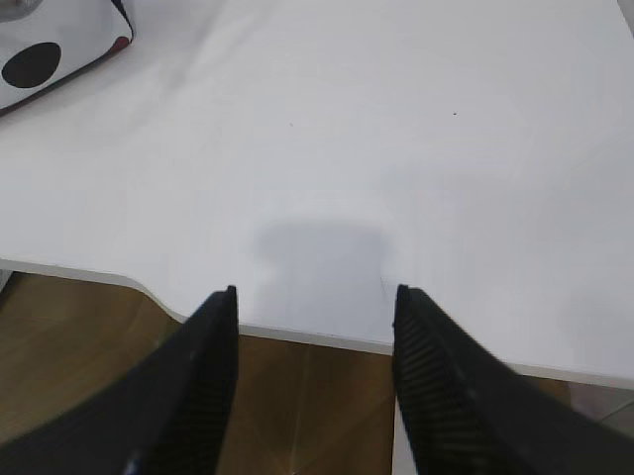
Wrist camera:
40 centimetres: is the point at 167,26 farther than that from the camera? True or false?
true
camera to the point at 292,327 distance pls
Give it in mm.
329 millimetres or so.
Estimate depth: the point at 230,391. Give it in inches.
Somewhere near 4.3 inches.
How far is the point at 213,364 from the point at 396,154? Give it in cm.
About 35.5 centimetres, straight-line.
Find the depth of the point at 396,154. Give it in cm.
The depth is 42.8 centimetres.
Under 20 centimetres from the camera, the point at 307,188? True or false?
false
